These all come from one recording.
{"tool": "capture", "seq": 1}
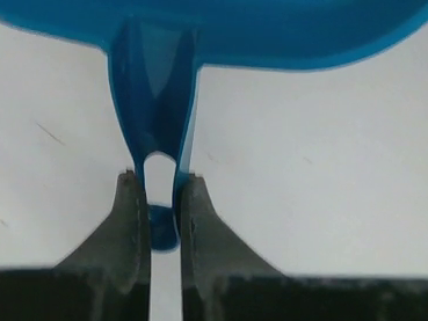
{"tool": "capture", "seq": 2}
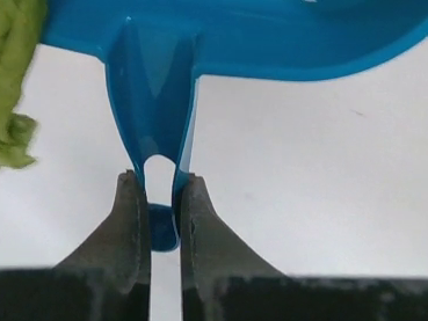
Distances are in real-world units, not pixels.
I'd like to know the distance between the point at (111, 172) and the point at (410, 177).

~27.4 cm

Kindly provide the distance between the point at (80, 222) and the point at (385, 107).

~34.2 cm

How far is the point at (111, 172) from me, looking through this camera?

~46.2 cm

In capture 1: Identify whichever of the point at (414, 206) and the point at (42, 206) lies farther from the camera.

The point at (42, 206)

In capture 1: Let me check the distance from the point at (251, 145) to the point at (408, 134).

~7.8 cm

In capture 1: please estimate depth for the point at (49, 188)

~35.1 cm

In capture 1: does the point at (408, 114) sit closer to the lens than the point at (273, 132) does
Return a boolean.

True

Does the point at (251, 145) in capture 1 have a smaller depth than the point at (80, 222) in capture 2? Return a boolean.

True

